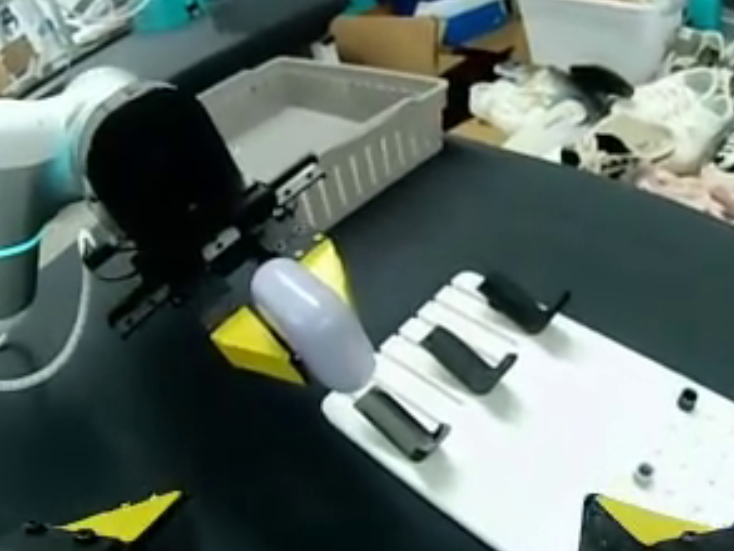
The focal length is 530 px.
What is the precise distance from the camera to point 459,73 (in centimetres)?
182.3

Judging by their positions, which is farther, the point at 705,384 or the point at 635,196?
the point at 635,196

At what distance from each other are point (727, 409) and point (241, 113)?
70.7 cm

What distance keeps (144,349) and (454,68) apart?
1.660 m

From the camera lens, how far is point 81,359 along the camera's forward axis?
0.469 meters

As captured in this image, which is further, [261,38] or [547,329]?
[261,38]

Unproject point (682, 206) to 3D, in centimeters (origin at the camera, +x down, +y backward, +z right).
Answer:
(-6.8, -42.3, 28.9)

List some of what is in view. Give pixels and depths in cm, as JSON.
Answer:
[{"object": "board", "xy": [604, 432], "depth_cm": 28.5}]

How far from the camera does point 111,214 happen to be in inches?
9.37

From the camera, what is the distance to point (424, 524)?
11.05 inches

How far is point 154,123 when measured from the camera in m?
0.229

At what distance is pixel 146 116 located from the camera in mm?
225

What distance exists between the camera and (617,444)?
0.905 ft

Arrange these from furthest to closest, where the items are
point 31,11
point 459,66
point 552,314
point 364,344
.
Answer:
1. point 31,11
2. point 459,66
3. point 552,314
4. point 364,344

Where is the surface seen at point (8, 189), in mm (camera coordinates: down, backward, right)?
(-63, -298, -244)

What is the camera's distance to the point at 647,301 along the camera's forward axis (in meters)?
0.356

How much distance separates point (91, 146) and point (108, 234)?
8.8 centimetres

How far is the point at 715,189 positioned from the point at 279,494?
0.746 m
